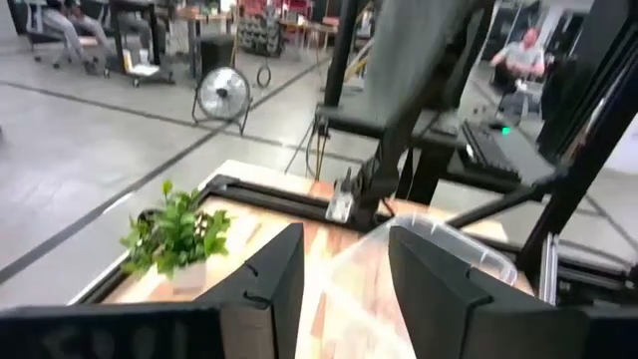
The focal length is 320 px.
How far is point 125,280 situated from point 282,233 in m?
0.551

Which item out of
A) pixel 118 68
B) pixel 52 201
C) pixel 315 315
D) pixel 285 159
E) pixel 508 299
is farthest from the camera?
pixel 118 68

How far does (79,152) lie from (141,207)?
0.936m

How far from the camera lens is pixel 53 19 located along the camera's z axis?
3.754 m

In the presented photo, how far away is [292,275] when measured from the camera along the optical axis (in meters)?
0.079

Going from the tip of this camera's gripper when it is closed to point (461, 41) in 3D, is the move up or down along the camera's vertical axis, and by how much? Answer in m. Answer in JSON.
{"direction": "up", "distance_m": 0.231}

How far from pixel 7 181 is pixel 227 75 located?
182.3cm

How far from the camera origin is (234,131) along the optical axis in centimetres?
317.5

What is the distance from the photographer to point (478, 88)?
409.1 cm

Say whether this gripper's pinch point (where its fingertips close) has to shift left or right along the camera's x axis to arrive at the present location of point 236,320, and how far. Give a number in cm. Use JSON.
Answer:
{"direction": "left", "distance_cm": 2.1}

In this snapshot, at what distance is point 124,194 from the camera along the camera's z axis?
2.087 metres

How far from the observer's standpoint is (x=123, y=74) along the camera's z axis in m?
4.041

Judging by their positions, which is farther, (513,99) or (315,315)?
(513,99)

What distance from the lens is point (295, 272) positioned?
8.3 cm

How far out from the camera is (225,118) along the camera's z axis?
3.236 m

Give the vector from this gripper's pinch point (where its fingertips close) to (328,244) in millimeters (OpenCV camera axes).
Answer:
(4, 110, 565)

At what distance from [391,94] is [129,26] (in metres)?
4.367

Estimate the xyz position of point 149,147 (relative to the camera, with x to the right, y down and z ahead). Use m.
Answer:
(-1.433, -0.296, 2.665)

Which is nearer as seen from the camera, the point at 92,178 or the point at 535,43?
the point at 92,178

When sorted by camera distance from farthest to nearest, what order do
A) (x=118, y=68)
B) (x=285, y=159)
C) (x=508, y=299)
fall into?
(x=118, y=68)
(x=285, y=159)
(x=508, y=299)

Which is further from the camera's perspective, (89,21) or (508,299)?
(89,21)

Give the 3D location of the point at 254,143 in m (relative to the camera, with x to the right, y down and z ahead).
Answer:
(-0.627, -0.371, 3.024)

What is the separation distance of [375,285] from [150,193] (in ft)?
6.522

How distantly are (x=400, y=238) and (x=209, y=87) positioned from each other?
3331 millimetres

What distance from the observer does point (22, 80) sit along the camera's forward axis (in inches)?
138.15

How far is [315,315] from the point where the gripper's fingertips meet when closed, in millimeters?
459

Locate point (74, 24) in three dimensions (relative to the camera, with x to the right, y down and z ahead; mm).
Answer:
(-2957, -1891, 3815)
